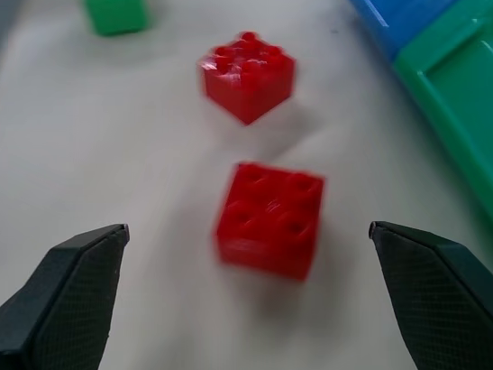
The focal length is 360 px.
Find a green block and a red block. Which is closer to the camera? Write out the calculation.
Green block: at (117, 12), depth ≈ 19.2 cm
Red block: at (248, 75), depth ≈ 15.3 cm
Compare the depths: 15.3 < 19.2
Closer to the camera: red block
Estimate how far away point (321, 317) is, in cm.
11.5
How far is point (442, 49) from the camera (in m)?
0.127
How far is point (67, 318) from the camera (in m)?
0.065
